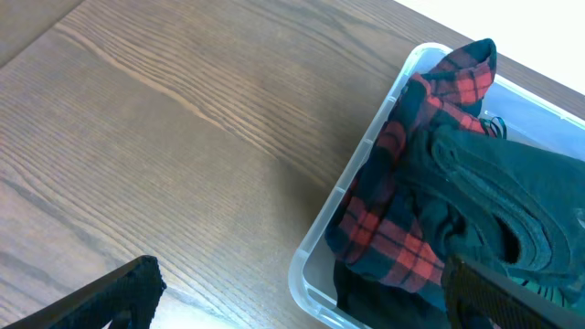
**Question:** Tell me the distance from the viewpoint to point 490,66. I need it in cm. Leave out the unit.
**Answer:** 26

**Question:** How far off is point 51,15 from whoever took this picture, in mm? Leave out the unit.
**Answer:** 421

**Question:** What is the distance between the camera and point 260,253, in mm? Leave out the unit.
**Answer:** 339

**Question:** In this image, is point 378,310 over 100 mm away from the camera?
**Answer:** yes

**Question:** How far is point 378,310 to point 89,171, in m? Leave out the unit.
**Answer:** 0.35

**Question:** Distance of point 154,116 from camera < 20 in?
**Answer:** yes

